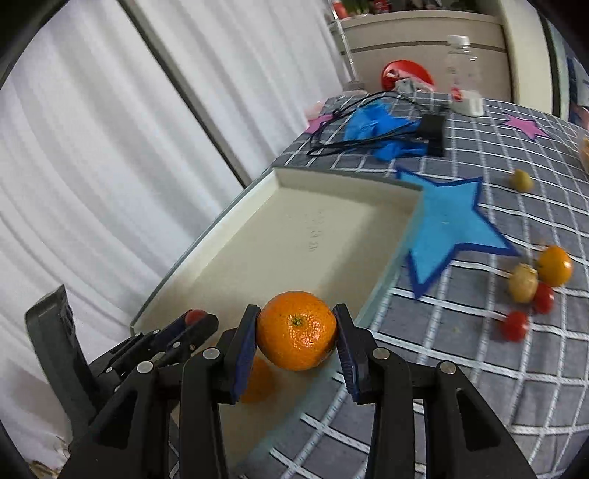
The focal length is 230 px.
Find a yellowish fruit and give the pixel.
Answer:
(523, 282)

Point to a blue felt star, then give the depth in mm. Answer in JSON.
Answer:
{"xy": [447, 228], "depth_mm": 174}

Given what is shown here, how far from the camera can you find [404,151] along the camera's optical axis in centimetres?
25.4

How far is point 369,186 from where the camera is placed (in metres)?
0.214

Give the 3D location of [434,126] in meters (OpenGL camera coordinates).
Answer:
(0.175, 0.159, -0.217)

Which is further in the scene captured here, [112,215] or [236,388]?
[112,215]

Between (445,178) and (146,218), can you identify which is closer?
(445,178)

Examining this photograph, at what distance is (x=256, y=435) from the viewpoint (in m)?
0.127

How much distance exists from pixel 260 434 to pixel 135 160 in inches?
23.96

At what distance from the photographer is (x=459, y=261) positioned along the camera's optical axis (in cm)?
15.2

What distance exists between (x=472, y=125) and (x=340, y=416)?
0.442 m

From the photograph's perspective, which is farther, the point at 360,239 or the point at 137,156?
the point at 137,156

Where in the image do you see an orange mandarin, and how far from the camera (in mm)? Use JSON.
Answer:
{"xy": [296, 329], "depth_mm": 93}

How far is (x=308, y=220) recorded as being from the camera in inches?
9.79

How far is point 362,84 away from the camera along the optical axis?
1.085 metres

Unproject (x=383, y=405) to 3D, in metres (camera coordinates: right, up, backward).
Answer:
(0.024, -0.043, -0.050)

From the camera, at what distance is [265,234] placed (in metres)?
0.262

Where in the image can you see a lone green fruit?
(521, 180)

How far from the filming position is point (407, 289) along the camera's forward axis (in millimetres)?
161

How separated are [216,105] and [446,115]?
0.612m

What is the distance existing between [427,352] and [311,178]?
223 mm

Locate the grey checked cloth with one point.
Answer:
(475,390)
